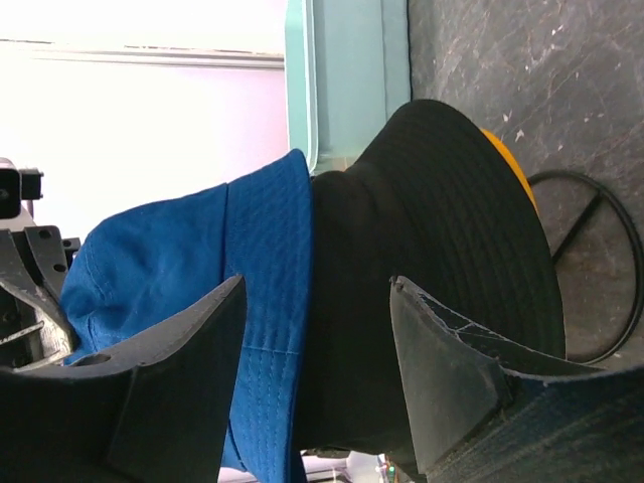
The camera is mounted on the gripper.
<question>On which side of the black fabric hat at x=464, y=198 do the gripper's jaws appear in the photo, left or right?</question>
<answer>left</answer>
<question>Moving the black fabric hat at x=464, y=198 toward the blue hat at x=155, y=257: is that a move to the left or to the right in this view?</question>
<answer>left</answer>
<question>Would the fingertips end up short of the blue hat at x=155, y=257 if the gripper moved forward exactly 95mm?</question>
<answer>no</answer>
